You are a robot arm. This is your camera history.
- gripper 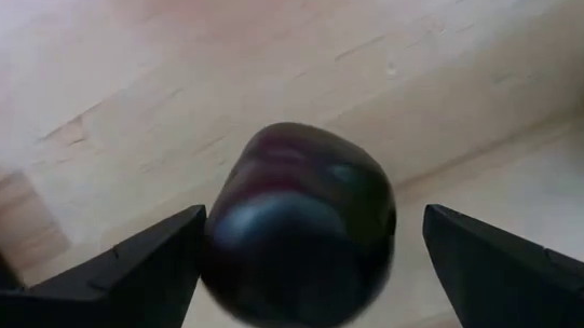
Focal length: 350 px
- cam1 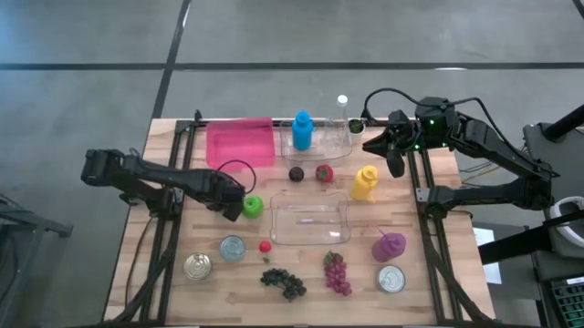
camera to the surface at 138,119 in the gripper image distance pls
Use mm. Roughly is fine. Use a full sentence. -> From where the picture was taken, the surface at 138,119 in the gripper image is about 129 millimetres away.
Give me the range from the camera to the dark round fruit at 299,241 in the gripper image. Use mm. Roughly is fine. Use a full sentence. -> The distance between the lens and the dark round fruit at 299,241 in the gripper image is 78 millimetres.
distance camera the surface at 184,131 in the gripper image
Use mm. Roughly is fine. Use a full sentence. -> From the lens, the surface at 184,131 in the gripper image is about 129 millimetres away.
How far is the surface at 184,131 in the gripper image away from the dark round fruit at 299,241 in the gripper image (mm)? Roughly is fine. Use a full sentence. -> A straight line from the surface at 184,131 in the gripper image to the dark round fruit at 299,241 in the gripper image would be 72 millimetres long.
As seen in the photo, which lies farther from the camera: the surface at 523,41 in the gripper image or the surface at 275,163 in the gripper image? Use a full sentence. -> Of the two, the surface at 523,41 in the gripper image and the surface at 275,163 in the gripper image, the farther is the surface at 523,41 in the gripper image.
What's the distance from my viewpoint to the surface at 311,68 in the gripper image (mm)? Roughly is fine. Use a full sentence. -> The estimated depth of the surface at 311,68 in the gripper image from the camera is 118 millimetres.
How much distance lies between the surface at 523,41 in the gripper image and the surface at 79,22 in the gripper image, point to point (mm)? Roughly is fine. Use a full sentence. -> The segment joining the surface at 523,41 in the gripper image and the surface at 79,22 in the gripper image has a length of 149 millimetres.
